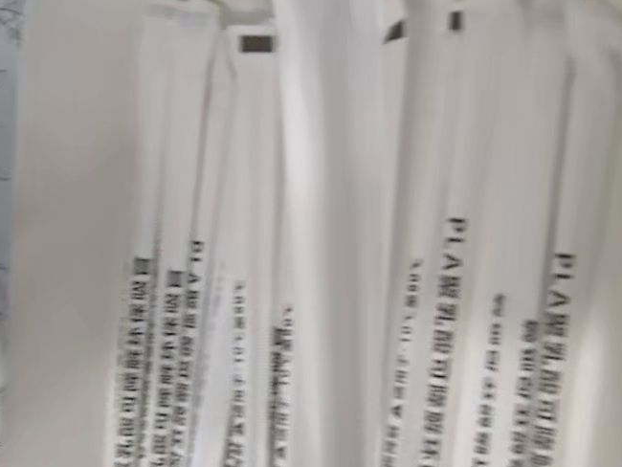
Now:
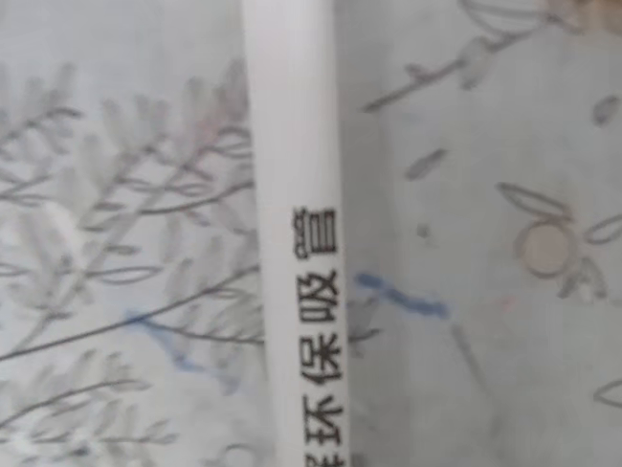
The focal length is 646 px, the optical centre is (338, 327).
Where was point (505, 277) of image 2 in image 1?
out of view
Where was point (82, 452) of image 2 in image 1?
out of view
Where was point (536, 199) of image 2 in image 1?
out of view
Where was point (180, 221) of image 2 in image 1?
out of view
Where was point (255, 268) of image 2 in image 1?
out of view
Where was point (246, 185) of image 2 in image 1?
out of view
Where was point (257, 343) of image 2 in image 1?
out of view
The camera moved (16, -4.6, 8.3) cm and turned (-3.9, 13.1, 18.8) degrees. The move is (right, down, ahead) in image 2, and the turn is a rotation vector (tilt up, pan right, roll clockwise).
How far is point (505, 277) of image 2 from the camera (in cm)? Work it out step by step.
Same point in image 1: out of view, so can't triangulate
Depth ~ 9.3 cm
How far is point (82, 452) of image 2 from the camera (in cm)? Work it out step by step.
Same point in image 1: out of view, so can't triangulate
Depth ~ 10.4 cm
